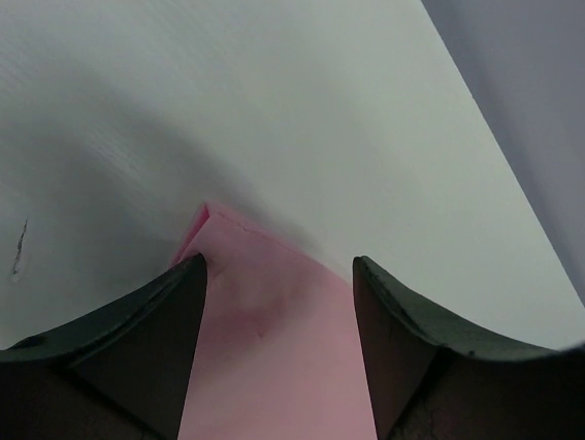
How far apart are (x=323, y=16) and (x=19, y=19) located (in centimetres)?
10.9

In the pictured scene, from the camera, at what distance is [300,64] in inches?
6.56

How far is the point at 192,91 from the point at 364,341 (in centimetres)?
10.4

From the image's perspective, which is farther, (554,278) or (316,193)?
(554,278)

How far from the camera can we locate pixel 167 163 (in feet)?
0.476

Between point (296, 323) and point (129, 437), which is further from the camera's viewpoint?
point (296, 323)

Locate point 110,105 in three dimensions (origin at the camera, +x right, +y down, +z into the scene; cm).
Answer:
(-6.0, -3.8, 13.3)

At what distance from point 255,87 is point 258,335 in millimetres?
104

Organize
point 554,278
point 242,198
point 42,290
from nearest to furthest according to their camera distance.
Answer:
point 42,290 → point 242,198 → point 554,278

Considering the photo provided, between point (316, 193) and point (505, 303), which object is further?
point (505, 303)

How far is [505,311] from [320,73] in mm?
219

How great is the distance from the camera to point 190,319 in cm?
12.6

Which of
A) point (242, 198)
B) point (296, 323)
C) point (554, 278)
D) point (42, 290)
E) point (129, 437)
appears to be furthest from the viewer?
point (554, 278)

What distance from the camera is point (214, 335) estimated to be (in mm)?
166

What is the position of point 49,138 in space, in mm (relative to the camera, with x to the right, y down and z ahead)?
(-76, -25, 125)

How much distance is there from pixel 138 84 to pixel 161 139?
0.78 inches

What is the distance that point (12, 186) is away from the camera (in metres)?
0.122

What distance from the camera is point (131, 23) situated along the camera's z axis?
132mm

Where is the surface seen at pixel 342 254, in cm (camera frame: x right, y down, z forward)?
(2.4, 1.7, 19.5)

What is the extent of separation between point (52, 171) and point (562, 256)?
0.347 metres

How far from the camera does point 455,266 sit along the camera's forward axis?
24.5 centimetres

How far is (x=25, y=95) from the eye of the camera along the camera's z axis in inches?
4.74

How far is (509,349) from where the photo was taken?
0.065 meters
